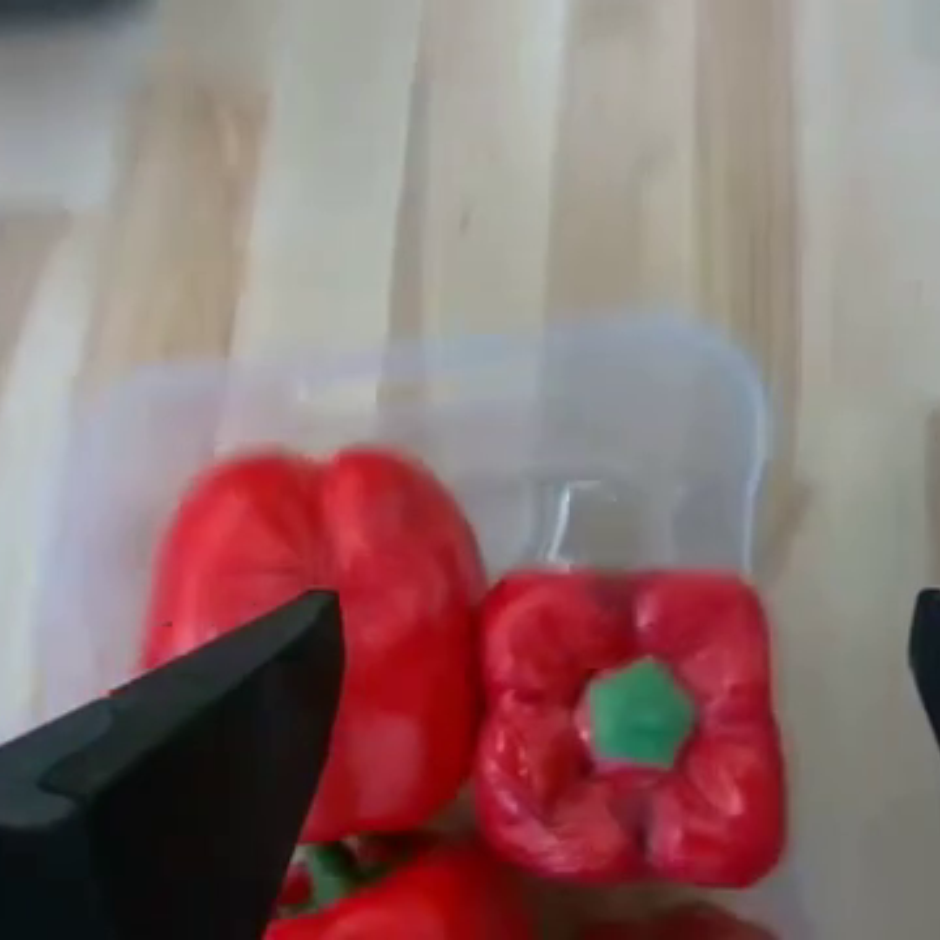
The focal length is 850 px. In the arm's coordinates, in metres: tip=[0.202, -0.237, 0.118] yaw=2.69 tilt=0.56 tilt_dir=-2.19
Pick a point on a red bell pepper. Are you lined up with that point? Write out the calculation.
Red bell pepper: pixel (429, 889)
Where the gripper would land: (574, 636)
Offset right in the image: about -0.027 m
Offset up in the image: about -0.049 m
Image right, in the arm's axes = (cos(yaw), sin(yaw)) = (cos(2.69), sin(2.69)) = (-0.900, 0.436)
Image up, in the arm's axes = (-sin(yaw), cos(yaw)) = (-0.436, -0.900)
Move = offset right * image right + offset up * image up = -0.027 * (-0.900, 0.436) + (-0.049) * (-0.436, -0.900) = (0.046, 0.032) m
Goal = tip + move = (0.202, -0.237) + (0.046, 0.032) = (0.248, -0.205) m
Length of the move = sqrt(0.046^2 + 0.032^2) = 0.056 m
Lined up (within 0.02 m)? 0.056 >= 0.02, so no
